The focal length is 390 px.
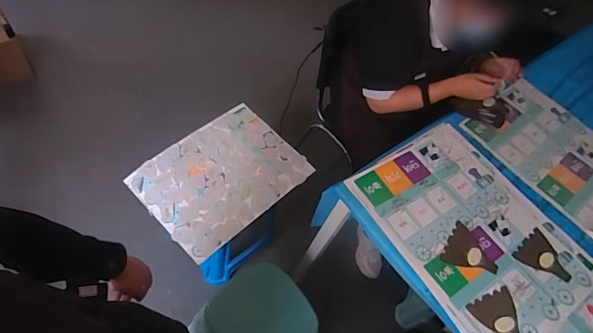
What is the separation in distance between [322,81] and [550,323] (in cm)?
101.0

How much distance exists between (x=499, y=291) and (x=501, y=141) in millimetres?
473

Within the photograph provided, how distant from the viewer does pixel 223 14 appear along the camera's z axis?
2690mm

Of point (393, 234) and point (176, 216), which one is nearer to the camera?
point (393, 234)

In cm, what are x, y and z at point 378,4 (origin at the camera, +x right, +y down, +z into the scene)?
(24.5, -49.0, 123.0)

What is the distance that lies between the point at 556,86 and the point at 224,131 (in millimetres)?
1130

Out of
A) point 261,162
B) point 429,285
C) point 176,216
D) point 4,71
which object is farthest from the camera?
point 4,71

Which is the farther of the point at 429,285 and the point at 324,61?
the point at 324,61

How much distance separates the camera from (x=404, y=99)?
123.4 cm

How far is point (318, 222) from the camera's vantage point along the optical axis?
1.16 m

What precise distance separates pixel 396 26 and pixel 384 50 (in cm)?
7.8

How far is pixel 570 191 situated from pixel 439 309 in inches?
22.06

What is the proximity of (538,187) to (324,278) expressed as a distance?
3.591ft

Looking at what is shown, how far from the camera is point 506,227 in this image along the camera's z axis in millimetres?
1019

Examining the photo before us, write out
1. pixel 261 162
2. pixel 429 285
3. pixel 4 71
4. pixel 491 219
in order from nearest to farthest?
pixel 429 285 → pixel 491 219 → pixel 261 162 → pixel 4 71

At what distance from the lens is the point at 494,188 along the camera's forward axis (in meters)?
1.07

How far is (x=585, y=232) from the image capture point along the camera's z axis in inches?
41.72

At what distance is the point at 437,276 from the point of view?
35.55 inches

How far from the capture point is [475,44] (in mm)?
1192

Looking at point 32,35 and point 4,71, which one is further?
point 32,35

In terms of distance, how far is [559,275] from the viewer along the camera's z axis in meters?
0.96

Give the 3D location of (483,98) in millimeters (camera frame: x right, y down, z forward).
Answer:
(538, -195, 1185)

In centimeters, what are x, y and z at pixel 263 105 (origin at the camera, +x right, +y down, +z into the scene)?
(-20.0, -36.0, 231.3)
